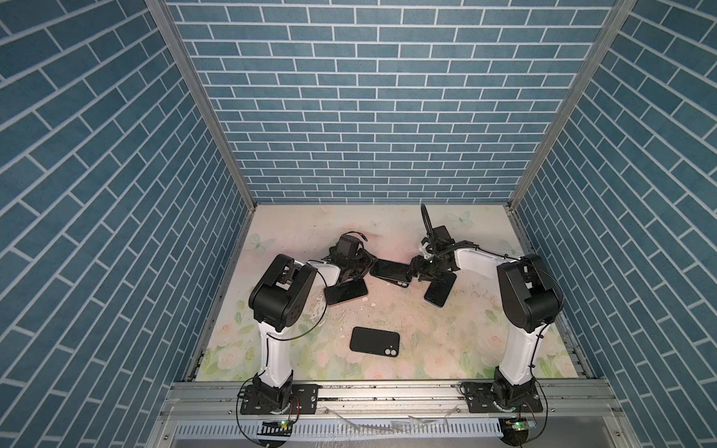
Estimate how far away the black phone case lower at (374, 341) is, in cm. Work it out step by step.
Edge pixels: (350, 337), (399, 345)
Real size ≈ 15.3 cm
Apparent size = √((399 − 350)² + (345 − 337)²) = 50 px
Focal length ≈ 270 px
Distance from the camera = focal length × real size / apparent size = 270 × 15.3 / 50 = 82.6 cm
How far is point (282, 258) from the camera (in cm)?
58.4
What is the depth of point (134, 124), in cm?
65.4
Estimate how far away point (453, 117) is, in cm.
95.9
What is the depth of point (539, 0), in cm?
71.7
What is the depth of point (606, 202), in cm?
78.3
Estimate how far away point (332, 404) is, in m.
0.747
